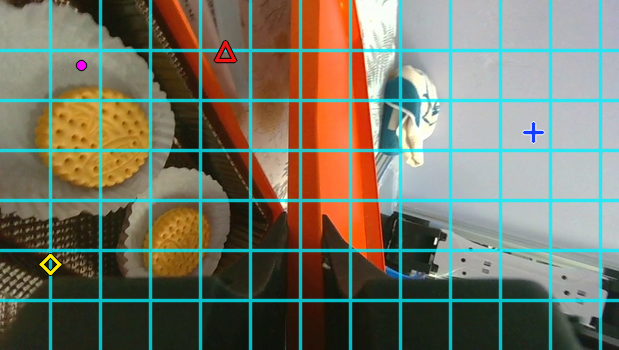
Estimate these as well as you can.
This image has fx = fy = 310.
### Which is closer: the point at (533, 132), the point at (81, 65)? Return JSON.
{"answer": "point at (81, 65)"}

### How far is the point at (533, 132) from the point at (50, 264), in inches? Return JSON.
{"answer_in": 29}

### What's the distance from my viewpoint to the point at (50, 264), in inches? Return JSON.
{"answer_in": 6}

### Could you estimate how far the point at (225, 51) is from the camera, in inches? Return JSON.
{"answer_in": 9}

